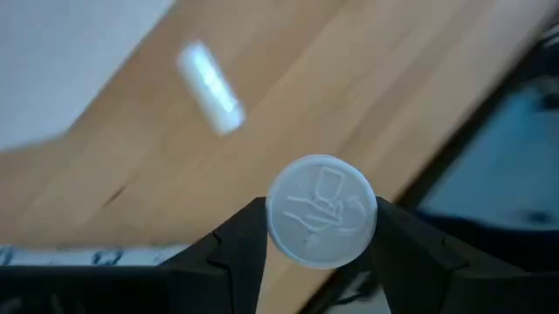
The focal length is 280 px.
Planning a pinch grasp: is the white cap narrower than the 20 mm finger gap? no
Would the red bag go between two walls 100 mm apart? I don't see the red bag anywhere in the frame.
